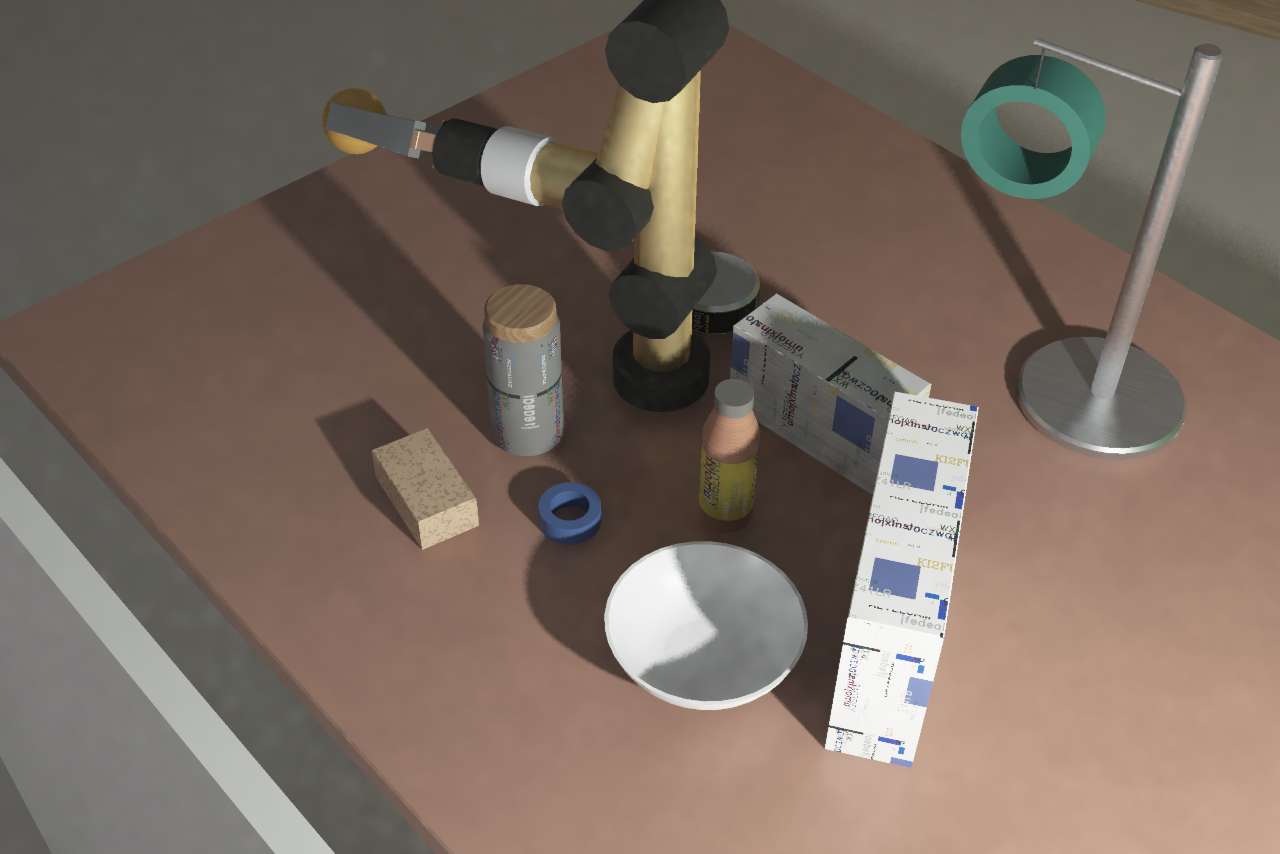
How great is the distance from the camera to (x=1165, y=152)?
3.854 ft

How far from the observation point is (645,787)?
109.6 cm

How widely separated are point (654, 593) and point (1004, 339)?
45.0 centimetres

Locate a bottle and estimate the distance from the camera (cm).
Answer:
(729,459), 119.8 cm

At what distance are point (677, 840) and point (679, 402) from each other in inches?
16.28

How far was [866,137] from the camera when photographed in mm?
1643

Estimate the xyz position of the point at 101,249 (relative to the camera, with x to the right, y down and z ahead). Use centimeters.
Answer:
(-95.0, -31.3, 273.7)

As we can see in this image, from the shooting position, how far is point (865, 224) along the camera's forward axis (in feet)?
5.05

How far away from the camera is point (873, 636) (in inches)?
39.92

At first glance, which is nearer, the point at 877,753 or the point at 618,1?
the point at 877,753

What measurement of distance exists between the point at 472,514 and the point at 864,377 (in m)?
0.34

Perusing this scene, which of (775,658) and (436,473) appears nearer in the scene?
(775,658)

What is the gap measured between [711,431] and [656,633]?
160 mm

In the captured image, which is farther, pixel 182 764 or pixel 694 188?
pixel 694 188

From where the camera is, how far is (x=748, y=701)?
3.621 ft

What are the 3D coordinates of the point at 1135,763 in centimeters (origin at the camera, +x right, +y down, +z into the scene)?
(35.5, 24.1, 111.3)

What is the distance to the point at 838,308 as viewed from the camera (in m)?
1.45

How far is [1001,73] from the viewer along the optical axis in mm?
1233
